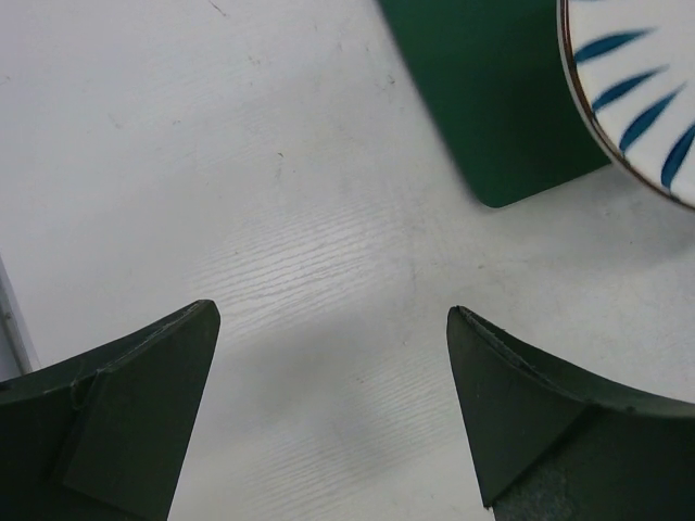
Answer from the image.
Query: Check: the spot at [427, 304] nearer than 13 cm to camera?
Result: No.
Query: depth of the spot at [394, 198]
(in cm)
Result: Around 29.6 cm.
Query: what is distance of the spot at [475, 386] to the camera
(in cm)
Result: Depth: 11.6 cm.
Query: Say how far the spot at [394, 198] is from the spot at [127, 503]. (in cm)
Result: Somewhere around 24.1 cm.
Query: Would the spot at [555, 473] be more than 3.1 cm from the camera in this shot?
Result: Yes.
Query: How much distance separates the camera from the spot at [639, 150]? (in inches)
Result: Somewhere near 7.9 in.
